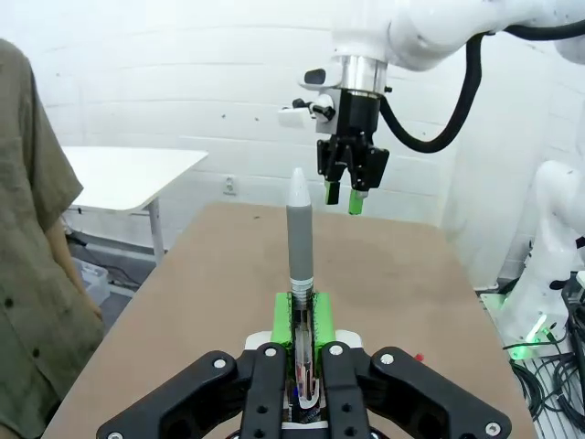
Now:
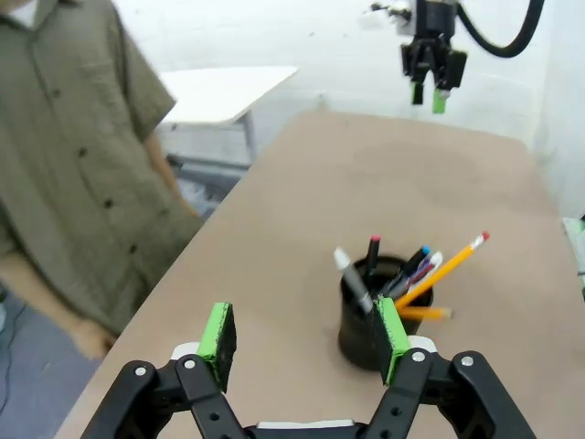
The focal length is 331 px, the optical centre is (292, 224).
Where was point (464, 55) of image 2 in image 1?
[386, 154]
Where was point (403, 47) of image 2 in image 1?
[320, 143]
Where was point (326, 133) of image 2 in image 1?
[237, 230]
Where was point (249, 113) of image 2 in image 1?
[155, 200]
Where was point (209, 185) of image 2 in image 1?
[112, 268]
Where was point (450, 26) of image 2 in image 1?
[373, 122]
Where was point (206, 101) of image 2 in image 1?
[113, 185]
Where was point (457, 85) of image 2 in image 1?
[376, 186]
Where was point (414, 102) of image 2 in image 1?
[329, 202]
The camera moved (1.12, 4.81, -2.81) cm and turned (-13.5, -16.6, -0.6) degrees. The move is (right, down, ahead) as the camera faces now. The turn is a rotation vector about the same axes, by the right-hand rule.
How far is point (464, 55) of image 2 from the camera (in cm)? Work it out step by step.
In image 1: (386, 154)
Lens distortion: too large to triangulate
Depth: about 36.5 cm
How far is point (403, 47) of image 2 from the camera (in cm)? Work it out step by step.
In image 1: (320, 143)
Lens distortion: too large to triangulate
Depth: about 46.3 cm
